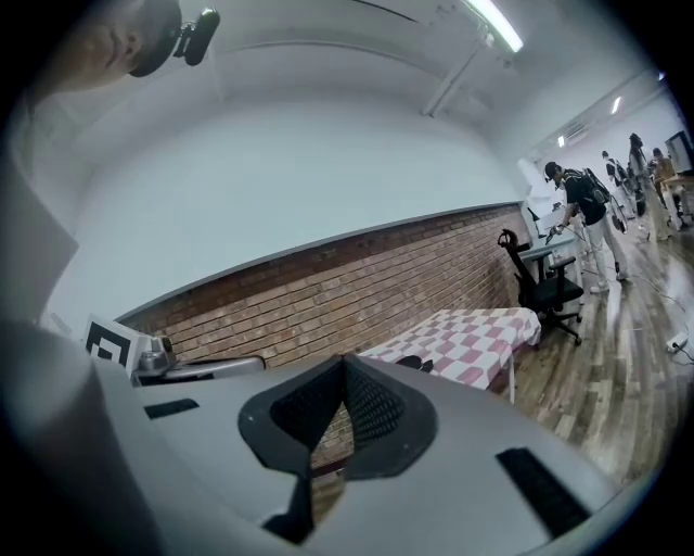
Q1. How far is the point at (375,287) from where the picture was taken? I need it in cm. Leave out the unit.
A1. 100.0

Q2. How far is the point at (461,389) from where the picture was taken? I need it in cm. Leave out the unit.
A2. 5.8

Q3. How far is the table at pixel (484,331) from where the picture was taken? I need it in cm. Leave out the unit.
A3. 57.0

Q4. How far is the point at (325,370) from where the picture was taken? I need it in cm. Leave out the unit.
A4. 8.6

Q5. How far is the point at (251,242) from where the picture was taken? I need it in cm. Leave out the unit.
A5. 74.3

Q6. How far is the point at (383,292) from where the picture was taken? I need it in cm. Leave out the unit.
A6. 100.5

